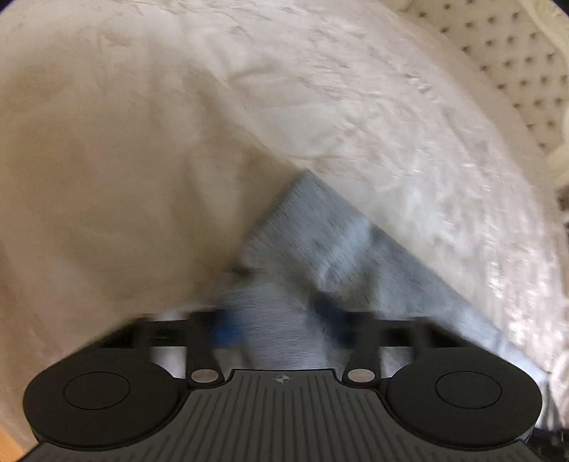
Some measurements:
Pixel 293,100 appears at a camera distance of 21 cm.
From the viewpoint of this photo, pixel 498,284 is 25 cm away.
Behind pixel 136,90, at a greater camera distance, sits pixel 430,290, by 4 cm.
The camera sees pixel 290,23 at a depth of 30 cm.
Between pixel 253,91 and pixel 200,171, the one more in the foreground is pixel 200,171.
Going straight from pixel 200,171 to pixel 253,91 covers 10 cm.
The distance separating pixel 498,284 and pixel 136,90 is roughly 42 cm.
